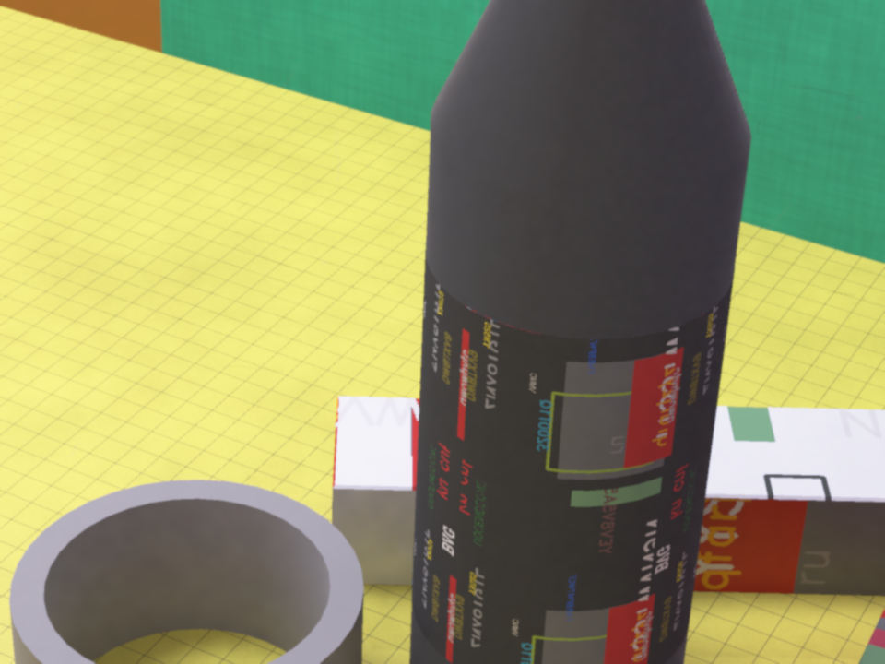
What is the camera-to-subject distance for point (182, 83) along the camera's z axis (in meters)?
0.94

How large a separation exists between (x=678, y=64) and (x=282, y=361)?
30.3 cm

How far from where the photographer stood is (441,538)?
568mm

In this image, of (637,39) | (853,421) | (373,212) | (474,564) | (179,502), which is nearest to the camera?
(637,39)

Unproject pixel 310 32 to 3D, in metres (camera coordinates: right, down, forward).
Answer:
(-0.072, -0.163, 1.218)

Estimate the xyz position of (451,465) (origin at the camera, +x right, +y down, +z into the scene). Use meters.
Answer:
(0.002, 0.033, 0.553)

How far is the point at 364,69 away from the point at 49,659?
68.5cm

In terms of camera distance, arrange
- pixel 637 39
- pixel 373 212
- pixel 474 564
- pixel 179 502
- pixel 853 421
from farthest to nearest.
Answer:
1. pixel 373 212
2. pixel 853 421
3. pixel 179 502
4. pixel 474 564
5. pixel 637 39

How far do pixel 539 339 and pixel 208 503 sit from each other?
14.8cm

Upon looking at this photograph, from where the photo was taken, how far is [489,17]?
50.9 cm

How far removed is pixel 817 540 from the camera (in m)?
0.66

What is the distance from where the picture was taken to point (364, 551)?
0.66 m

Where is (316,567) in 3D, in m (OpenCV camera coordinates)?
(-0.035, 0.065, 0.614)

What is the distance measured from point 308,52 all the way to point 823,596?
626 mm

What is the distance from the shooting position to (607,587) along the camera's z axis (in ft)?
1.83

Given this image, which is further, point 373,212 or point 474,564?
point 373,212

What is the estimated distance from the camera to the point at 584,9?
489 mm

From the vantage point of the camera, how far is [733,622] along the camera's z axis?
0.66 metres

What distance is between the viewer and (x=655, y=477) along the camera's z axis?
54.4 centimetres

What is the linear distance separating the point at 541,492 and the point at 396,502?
120 mm

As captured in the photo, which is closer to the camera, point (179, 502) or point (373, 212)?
point (179, 502)

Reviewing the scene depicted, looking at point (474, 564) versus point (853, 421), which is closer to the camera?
point (474, 564)

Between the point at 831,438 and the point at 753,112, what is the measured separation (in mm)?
450
